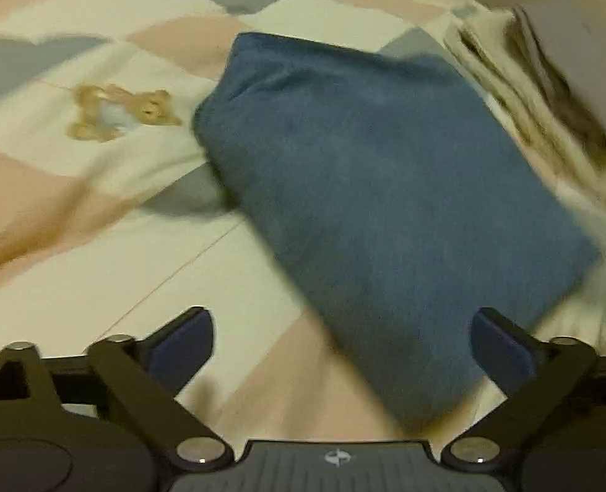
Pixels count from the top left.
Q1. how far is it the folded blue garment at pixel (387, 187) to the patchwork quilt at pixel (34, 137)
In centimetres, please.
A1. 21.4 cm

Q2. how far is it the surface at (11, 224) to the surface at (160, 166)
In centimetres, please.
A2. 9.6 cm

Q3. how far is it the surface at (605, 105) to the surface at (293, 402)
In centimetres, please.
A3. 44.4 cm

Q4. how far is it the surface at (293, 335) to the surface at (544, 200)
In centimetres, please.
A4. 21.8 cm

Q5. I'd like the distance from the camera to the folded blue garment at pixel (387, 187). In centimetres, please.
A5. 27.1 cm

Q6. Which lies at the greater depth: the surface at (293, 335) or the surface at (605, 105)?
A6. the surface at (605, 105)

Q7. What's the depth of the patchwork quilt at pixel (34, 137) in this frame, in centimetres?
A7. 23.5 cm

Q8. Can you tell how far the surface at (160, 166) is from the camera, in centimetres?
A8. 26.3 cm

